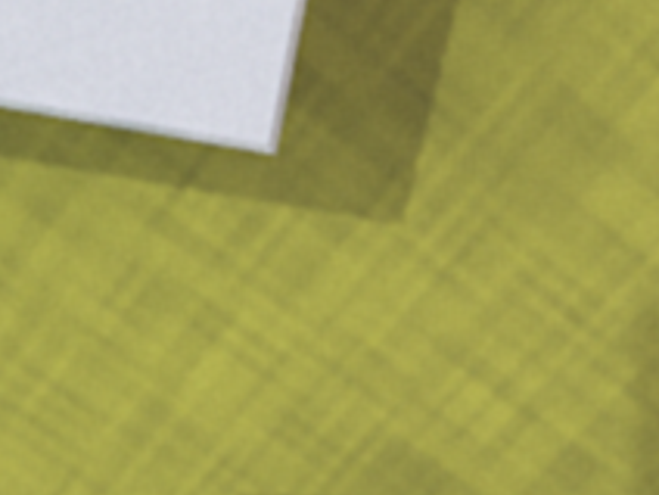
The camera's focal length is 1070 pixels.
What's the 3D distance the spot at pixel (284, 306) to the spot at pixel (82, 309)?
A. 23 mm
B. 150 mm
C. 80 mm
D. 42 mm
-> A. 23 mm
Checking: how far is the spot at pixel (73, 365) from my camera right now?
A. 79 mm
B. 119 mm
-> B. 119 mm
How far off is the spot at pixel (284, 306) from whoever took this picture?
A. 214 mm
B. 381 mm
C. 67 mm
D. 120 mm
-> D. 120 mm
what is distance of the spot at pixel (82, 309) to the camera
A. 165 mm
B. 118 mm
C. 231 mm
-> B. 118 mm
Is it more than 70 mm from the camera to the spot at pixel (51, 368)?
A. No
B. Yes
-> B. Yes
